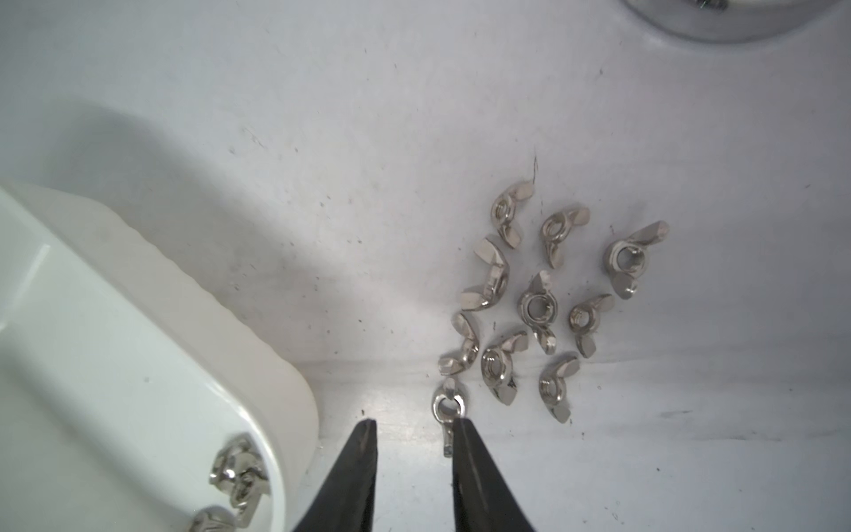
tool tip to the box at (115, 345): 0.207 meters.
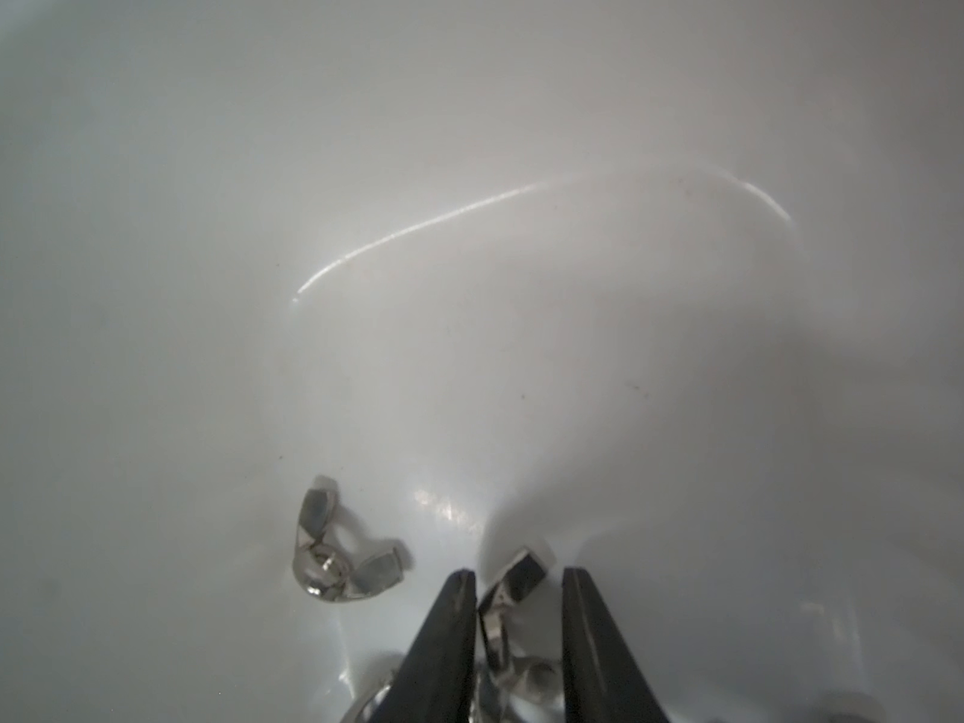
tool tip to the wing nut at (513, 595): 0.003 meters.
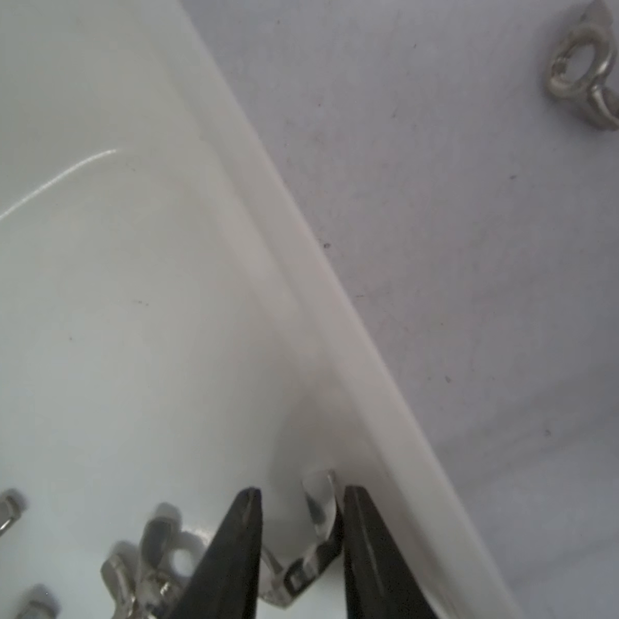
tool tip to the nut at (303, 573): 0.020 meters.
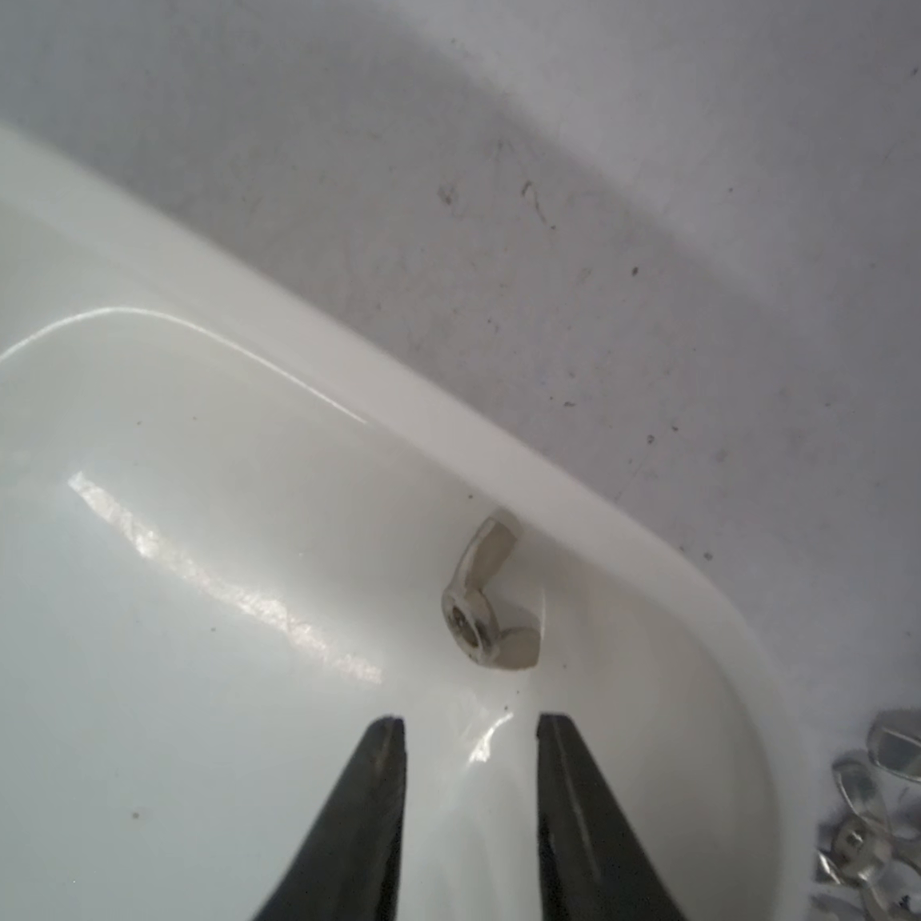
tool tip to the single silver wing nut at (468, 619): 0.032 meters.
